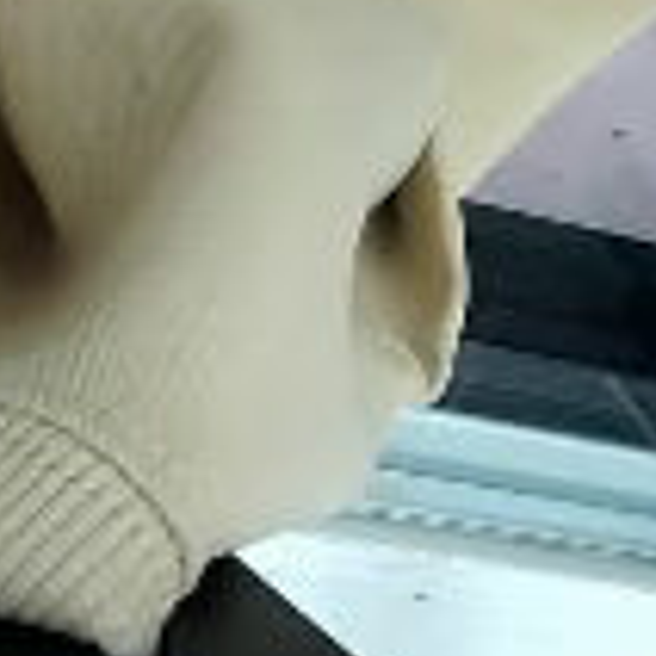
* **more remote of the spot at pixel (566, 108) and the spot at pixel (572, 572):** the spot at pixel (572, 572)
* **depth to the spot at pixel (566, 473):** 44.4 cm
* **viewer distance to the spot at pixel (498, 411):** 43.0 cm
* **camera depth of the spot at pixel (591, 591):** 46.6 cm
* **true distance the spot at pixel (634, 238) to the spot at pixel (591, 591):** 12.1 cm
* **the spot at pixel (640, 225) distance from lens:** 41.3 cm
